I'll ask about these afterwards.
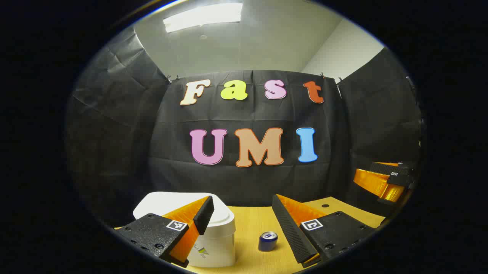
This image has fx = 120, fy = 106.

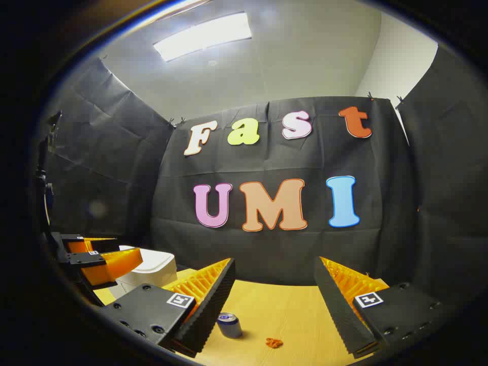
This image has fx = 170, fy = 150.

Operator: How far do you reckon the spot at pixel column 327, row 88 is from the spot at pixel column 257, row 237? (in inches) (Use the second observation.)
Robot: About 86.0 in.
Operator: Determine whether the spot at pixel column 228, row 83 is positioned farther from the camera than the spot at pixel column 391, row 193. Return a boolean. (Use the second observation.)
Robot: True
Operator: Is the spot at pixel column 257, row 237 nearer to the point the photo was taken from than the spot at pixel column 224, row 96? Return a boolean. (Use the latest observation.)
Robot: True
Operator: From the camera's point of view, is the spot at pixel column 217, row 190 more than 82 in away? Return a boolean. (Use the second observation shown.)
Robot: False
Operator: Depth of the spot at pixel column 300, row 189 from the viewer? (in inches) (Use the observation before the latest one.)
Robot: About 28.4 in.
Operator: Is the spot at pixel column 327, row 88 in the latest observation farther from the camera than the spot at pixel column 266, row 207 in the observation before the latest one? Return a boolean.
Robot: True
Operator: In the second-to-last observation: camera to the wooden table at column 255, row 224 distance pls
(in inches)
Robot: About 17.8 in.
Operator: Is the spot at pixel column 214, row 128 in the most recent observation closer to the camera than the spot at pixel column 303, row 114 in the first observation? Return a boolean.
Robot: False
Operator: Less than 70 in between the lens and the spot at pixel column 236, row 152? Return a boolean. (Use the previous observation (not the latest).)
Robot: True
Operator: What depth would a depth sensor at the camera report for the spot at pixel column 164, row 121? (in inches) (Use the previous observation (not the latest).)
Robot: About 33.1 in.
